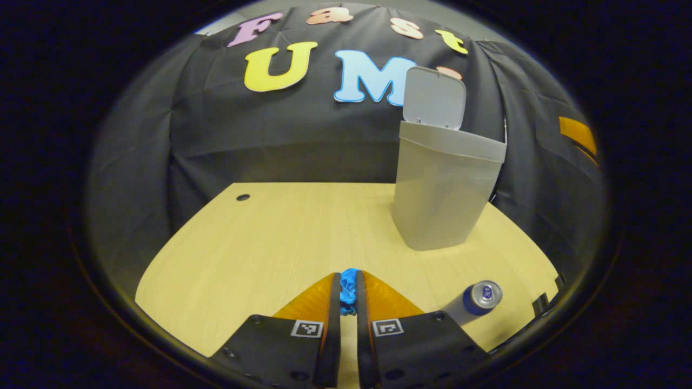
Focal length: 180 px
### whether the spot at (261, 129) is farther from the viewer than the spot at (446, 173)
Yes.

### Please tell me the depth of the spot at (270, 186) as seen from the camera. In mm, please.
Estimated at 727 millimetres.

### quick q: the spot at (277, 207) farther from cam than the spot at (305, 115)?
No.

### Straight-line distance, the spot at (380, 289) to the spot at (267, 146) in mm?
They're about 787 millimetres apart.

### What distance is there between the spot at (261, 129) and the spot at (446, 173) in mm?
Somewhere around 749 millimetres.

